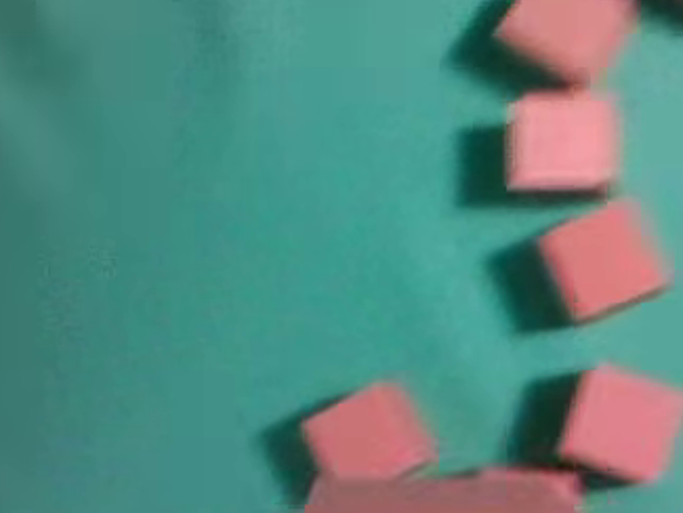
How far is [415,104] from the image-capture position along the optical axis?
0.367m

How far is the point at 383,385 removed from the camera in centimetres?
32.5

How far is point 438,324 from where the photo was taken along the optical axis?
0.353 metres

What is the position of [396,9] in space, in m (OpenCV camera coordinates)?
(0.020, -0.089, 0.374)

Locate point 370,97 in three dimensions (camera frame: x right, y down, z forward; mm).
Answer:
(11, -57, 373)

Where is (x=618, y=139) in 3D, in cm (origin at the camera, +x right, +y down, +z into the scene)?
(9.3, -3.9, 34.2)

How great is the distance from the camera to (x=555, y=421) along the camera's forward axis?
33.6 cm

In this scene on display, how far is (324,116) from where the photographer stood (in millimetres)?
378

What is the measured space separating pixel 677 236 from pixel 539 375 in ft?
0.213

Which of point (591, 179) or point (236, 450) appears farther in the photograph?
point (236, 450)

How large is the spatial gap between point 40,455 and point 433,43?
21.2 cm

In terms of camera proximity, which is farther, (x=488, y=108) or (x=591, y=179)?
(x=488, y=108)

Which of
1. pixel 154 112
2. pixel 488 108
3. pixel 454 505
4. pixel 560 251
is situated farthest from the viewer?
pixel 154 112

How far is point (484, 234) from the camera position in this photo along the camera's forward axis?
1.155ft

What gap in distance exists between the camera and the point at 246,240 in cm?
38.3

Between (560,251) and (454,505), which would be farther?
(560,251)

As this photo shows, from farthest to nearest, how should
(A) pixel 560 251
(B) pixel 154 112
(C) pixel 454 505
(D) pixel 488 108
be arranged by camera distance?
(B) pixel 154 112 > (D) pixel 488 108 > (A) pixel 560 251 > (C) pixel 454 505

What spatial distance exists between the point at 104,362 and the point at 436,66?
165 mm

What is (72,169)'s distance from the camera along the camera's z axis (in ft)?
1.353

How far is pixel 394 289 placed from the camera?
0.360m

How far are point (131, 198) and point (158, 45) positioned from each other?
5.9cm

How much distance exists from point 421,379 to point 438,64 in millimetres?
111

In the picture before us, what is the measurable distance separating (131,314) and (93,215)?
0.137ft
